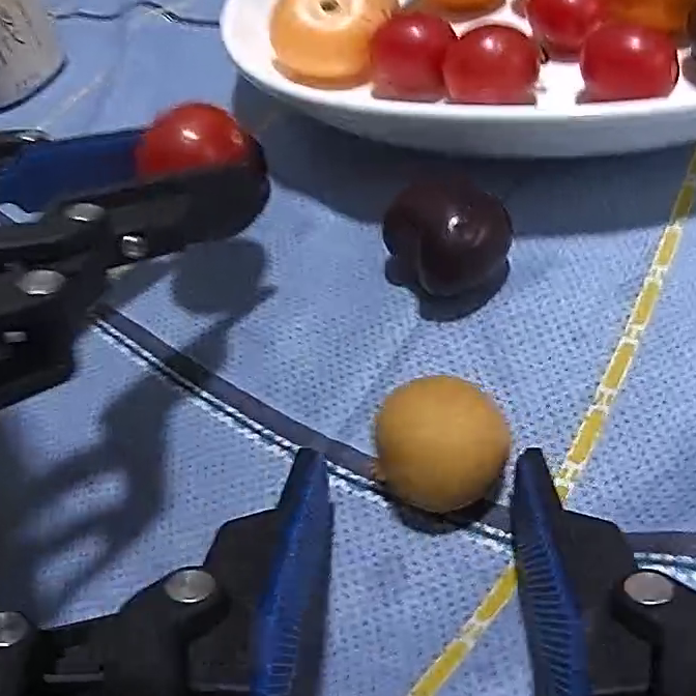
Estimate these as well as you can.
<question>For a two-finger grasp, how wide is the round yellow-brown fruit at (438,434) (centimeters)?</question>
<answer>2.7 centimeters</answer>
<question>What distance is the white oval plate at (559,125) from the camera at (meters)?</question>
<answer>0.151 meters</answer>
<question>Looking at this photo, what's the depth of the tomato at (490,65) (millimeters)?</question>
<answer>183 millimeters</answer>
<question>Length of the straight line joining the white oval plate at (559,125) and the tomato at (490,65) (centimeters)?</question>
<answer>4.5 centimeters</answer>
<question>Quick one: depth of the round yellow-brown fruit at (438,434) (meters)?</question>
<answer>0.117 meters</answer>
